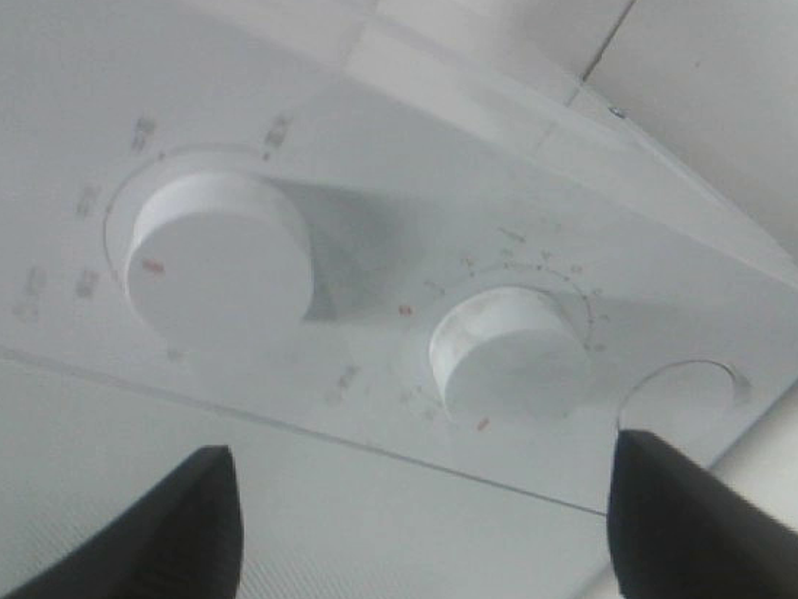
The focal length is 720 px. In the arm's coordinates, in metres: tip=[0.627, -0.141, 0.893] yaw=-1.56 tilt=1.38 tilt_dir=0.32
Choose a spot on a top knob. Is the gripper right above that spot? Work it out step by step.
Top knob: pixel (220, 263)
Spot straight below the gripper: right of the picture
Gap right in the picture ≈ -0.010 m
Gap up in the picture ≈ 0.044 m
Picture right, in the arm's axes = (cos(yaw), sin(yaw)) = (cos(-1.56), sin(-1.56)) = (0.011, -1.000)
Picture up, in the arm's axes = (-sin(yaw), cos(yaw)) = (1.000, 0.011)
Move = gap right × picture right + gap up × picture up = -0.010 × (0.011, -1.000) + 0.044 × (1.000, 0.011) = (0.044, 0.010) m
Goal = tip + move = (0.627, -0.141) + (0.044, 0.010) = (0.671, -0.131) m
Distance to move = √(0.044² + 0.010²) = 0.045 m
Lined up (within 0.02 m)? 0.045 ≥ 0.02, so no
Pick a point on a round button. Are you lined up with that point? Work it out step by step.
Round button: pixel (686, 401)
Spot straight below the gripper: right of the picture
Gap right in the picture ≈ -0.001 m
Gap up in the picture ≈ 0.064 m
Picture right, in the arm's axes = (cos(yaw), sin(yaw)) = (cos(-1.56), sin(-1.56)) = (0.011, -1.000)
Picture up, in the arm's axes = (-sin(yaw), cos(yaw)) = (1.000, 0.011)
Move = gap right × picture right + gap up × picture up = -0.001 × (0.011, -1.000) + 0.064 × (1.000, 0.011) = (0.064, 0.002) m
Goal = tip + move = (0.627, -0.141) + (0.064, 0.002) = (0.691, -0.139) m
Distance to move = √(0.064² + 0.002²) = 0.064 m
Lined up (within 0.02 m)? 0.064 ≥ 0.02, so no
